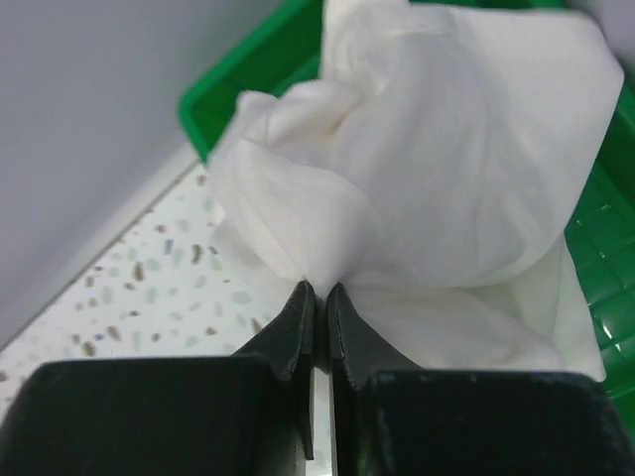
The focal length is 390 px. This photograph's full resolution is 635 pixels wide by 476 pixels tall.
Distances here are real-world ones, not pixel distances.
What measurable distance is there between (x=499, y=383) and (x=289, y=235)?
0.389 ft

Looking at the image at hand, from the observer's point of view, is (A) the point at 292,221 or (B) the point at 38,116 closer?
(A) the point at 292,221

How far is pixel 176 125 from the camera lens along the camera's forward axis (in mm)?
353

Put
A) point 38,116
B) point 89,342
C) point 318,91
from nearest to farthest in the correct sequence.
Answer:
1. point 318,91
2. point 38,116
3. point 89,342

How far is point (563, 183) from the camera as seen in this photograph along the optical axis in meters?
0.20

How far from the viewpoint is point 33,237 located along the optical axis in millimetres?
364

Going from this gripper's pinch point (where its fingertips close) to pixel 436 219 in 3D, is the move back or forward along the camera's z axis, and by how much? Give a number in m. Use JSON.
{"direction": "forward", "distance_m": 0.031}

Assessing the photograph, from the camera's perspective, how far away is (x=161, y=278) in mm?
386

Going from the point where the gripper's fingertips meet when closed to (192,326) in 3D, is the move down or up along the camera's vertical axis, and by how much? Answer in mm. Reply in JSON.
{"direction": "down", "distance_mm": 62}

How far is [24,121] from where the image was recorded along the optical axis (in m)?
0.26

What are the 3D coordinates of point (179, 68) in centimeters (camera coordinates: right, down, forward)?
(-11.4, -13.7, 30.2)

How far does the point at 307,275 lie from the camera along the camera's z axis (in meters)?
0.14

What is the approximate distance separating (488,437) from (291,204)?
12.6cm

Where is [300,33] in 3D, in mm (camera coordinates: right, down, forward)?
(-19, -160, 294)

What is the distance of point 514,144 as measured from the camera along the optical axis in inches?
7.83

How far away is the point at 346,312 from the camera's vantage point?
10.9cm

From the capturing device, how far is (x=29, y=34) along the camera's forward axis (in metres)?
0.22

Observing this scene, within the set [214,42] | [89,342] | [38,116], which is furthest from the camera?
[89,342]

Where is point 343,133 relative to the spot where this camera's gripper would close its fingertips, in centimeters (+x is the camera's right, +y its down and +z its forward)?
(0.9, -6.6, 1.9)

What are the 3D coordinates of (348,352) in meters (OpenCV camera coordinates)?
(0.005, 0.023, 0.081)

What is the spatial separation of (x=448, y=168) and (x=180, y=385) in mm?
177

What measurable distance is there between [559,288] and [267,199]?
208 millimetres

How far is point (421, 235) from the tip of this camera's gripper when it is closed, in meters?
0.06

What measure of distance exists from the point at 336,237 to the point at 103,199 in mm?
329

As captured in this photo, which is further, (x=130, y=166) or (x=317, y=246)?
(x=130, y=166)

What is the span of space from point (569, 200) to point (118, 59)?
294 millimetres
